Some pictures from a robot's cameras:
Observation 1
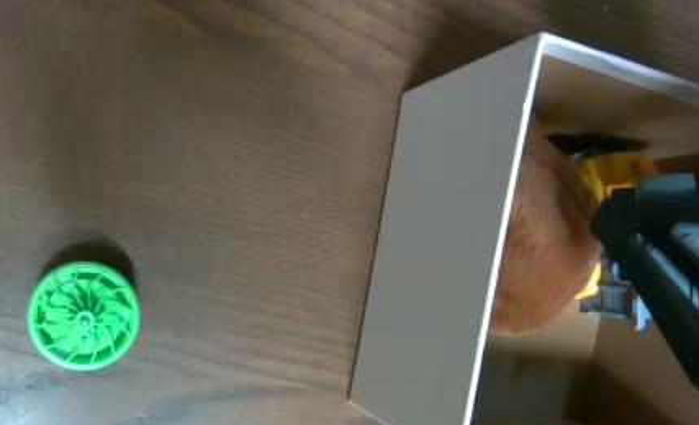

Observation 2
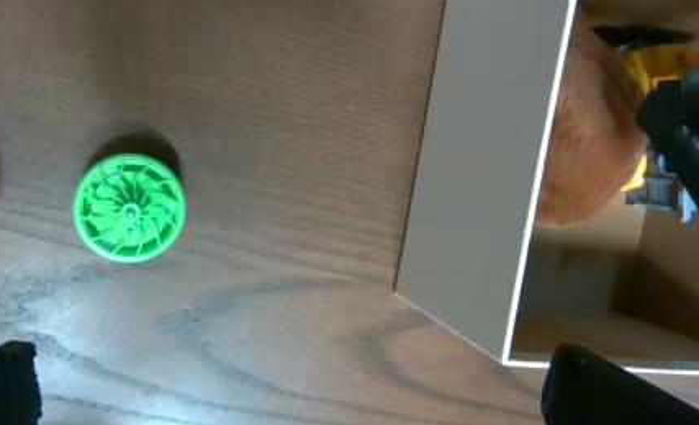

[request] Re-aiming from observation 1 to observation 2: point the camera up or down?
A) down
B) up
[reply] A)
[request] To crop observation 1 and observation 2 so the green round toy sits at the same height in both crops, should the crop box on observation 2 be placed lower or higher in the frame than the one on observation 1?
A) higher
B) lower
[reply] A)
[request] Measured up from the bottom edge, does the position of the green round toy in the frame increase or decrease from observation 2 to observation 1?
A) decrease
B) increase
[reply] A)
